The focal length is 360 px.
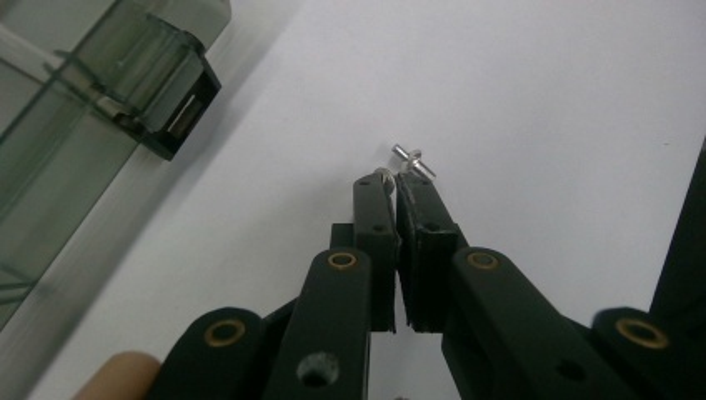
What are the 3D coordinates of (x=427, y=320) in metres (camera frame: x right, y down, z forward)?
(0.017, 0.027, 0.082)

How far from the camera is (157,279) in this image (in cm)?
10.2

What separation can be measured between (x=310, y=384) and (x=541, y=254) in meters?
0.10

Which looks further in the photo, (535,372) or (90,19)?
(90,19)

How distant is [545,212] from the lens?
0.13 metres

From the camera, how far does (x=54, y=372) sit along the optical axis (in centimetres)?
9.4

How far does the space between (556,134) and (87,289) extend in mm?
160

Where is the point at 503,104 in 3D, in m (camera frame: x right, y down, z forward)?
(0.055, -0.035, 0.131)

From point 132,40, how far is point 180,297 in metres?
0.07

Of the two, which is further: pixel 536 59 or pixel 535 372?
pixel 536 59

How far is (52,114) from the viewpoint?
67 millimetres

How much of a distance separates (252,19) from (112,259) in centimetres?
8.6

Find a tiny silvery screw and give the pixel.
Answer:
(383,174)

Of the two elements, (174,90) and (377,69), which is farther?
(377,69)

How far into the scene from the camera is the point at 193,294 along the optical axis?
4.06 inches

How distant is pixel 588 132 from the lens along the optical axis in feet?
0.45

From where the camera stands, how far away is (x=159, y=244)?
103 mm

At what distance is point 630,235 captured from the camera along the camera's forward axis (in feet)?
0.44
